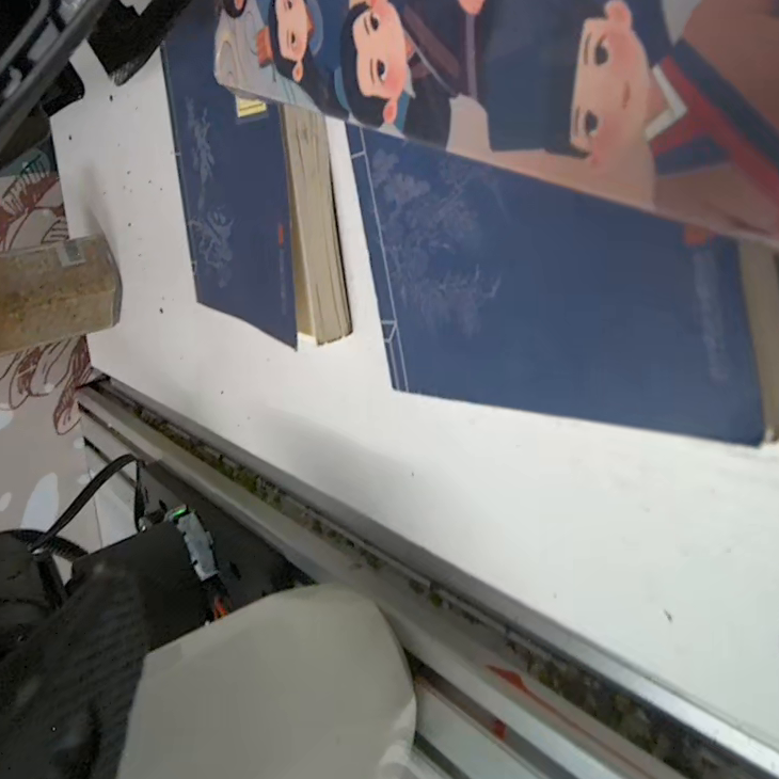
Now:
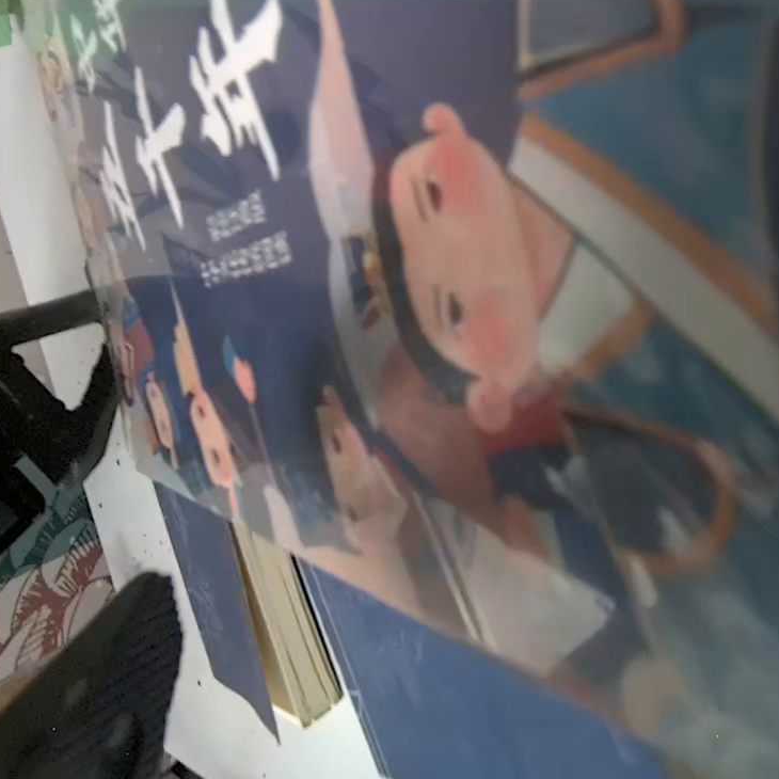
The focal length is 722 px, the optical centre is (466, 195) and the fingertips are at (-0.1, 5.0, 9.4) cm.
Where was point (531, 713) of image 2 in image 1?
[613, 335]
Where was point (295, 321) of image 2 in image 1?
out of view
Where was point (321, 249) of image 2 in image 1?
out of view
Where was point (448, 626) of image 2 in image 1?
[690, 215]
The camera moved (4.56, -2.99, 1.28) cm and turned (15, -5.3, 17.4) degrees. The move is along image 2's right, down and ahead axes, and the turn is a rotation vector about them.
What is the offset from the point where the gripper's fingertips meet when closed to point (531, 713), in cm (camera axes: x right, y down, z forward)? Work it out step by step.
In image 1: (613, 335)
Lens distortion: small
With the camera's turn undone = (613, 335) rotated by (-15, 5.3, -17.4) degrees = (769, 481)
Disparity in x = 769 − 531 = 238 px
Pixels from centre = 769 − 466 = 303 px
Depth = (focal length × move right − pixels from centre × move ahead) ÷ disparity = (722 × 4.56 − 303 × 1.28) ÷ 238 = (3292.32 − 387.84) ÷ 238 = 2904.48 ÷ 238 = 12.2 cm
Right of the camera ≈ 1.1 cm
Down from the camera ≈ 8.2 cm
From the fingertips = (right, down, depth) − fingertips = (1.1, 8.2, 12.2) − (-0.1, 5.0, 9.4) = (1.2, 3.2, 2.8) cm
Between the fingers? no
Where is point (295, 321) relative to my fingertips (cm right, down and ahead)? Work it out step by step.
In image 1: out of view, so can't triangulate
Depth ≈ 10.1 cm
Right of the camera = (x − centre x) × depth ÷ focal length = (295 − 466) × 10.1 ÷ 722 = -2.4 cm
Down from the camera = (y − centre y) × depth ÷ focal length = (321 − 195) × 10.1 ÷ 722 = 1.8 cm
From the fingertips = (right, down, depth) − fingertips = (-2.4, 1.8, 10.1) − (-0.1, 5.0, 9.4) = (-2.3, -3.2, 0.7) cm
Between the fingers? no
